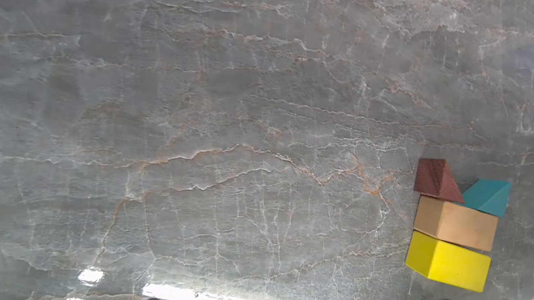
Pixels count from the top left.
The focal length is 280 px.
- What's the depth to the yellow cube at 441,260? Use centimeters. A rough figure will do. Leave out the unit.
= 22
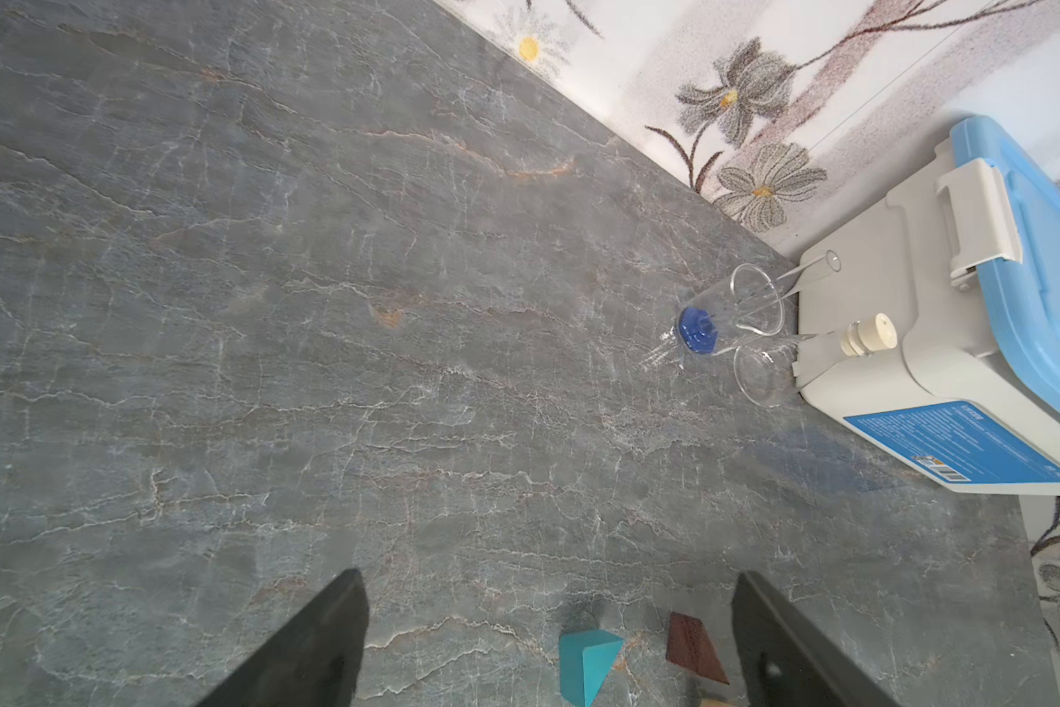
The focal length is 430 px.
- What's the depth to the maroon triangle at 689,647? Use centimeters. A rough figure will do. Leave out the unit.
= 28
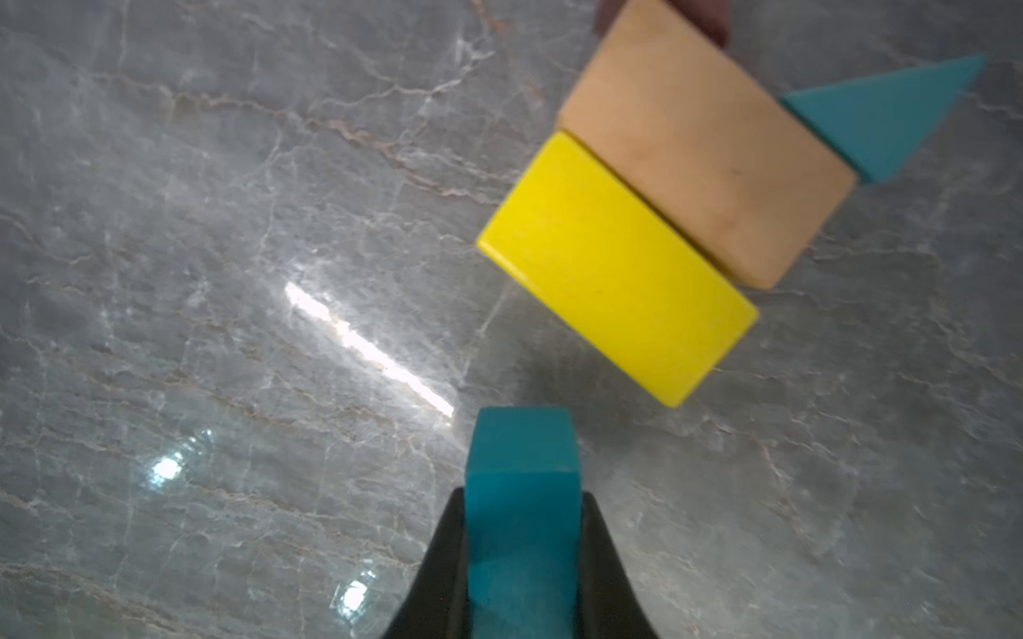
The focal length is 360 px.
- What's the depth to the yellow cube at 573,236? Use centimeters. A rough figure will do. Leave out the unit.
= 8
